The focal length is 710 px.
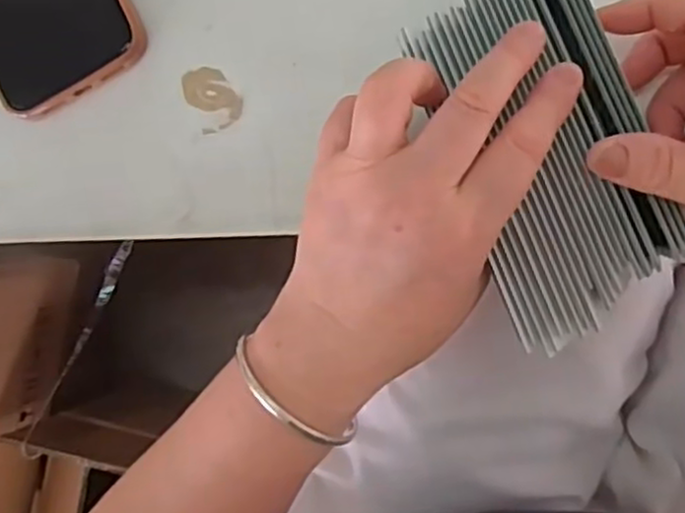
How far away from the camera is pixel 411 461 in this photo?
0.387m

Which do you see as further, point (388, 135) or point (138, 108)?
point (138, 108)

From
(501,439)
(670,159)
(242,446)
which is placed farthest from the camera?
(501,439)

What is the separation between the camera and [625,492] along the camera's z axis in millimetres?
406

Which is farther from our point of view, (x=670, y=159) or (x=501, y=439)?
(x=501, y=439)

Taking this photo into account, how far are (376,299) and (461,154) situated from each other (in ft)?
0.203

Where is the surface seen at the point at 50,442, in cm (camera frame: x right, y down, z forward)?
(-33.3, 20.9, 84.0)

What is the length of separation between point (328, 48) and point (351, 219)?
0.342 ft

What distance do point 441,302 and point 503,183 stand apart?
4.9 cm

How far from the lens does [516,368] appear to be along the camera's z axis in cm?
36.4

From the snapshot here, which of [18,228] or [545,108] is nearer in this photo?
[545,108]

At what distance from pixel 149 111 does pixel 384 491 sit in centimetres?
23.6

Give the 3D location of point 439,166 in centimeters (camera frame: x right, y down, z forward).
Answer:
(3.4, -3.2, 25.0)

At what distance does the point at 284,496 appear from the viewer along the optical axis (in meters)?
0.322

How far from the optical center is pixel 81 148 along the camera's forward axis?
346 millimetres

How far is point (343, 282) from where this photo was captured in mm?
273

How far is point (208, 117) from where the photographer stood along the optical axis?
0.337m

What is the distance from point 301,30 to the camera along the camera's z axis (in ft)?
1.077

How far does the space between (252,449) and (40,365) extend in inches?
26.53

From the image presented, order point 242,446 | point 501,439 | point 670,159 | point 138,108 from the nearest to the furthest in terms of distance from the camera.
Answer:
1. point 670,159
2. point 242,446
3. point 138,108
4. point 501,439

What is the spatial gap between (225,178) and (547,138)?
0.152m

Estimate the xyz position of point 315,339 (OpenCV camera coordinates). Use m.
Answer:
(-0.010, 0.031, 0.281)

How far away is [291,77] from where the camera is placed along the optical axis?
33.1cm
